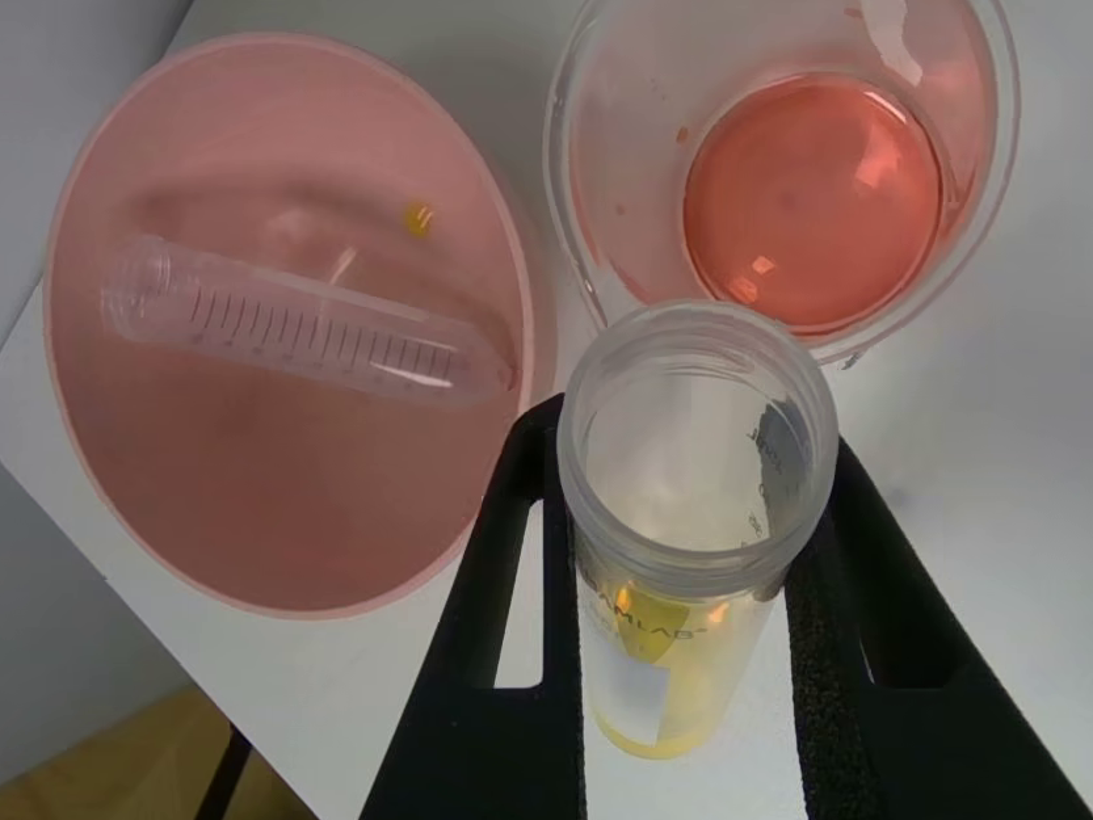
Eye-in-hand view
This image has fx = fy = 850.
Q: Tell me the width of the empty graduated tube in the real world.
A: 29 mm
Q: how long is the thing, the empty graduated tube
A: 116 mm
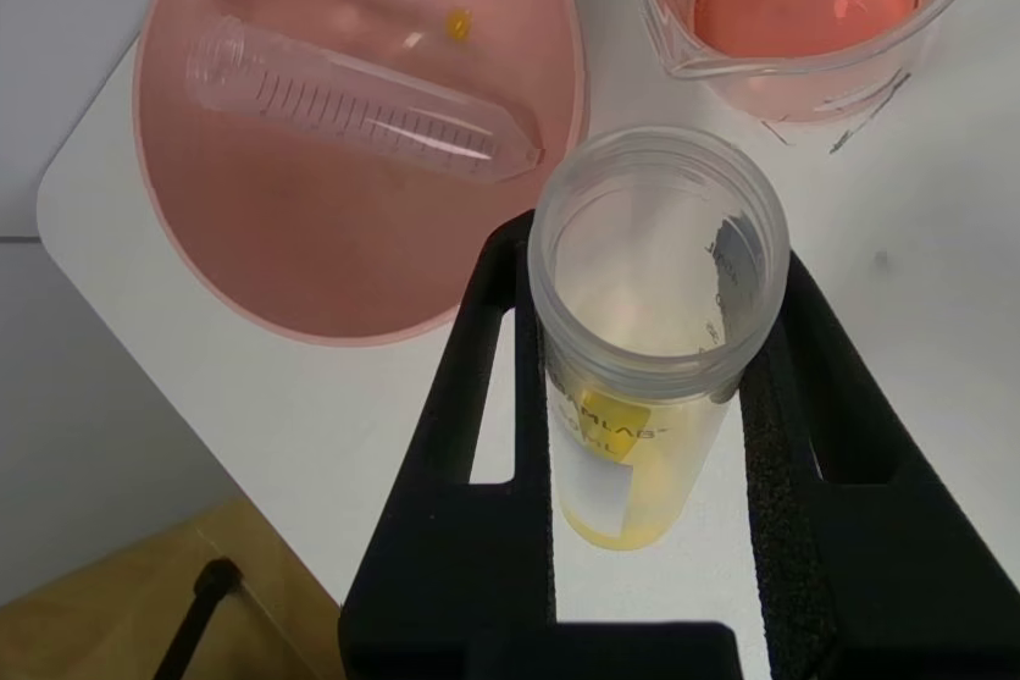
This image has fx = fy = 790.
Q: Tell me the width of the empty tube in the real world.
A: 28 mm
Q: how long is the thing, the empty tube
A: 119 mm
